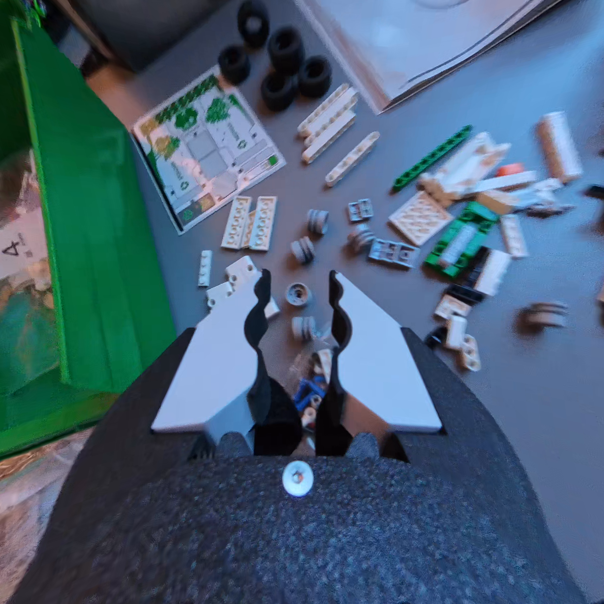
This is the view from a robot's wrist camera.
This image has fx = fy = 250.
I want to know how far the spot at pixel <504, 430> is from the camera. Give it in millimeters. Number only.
165

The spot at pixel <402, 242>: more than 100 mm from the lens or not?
Yep.

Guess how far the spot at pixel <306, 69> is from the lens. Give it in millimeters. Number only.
225

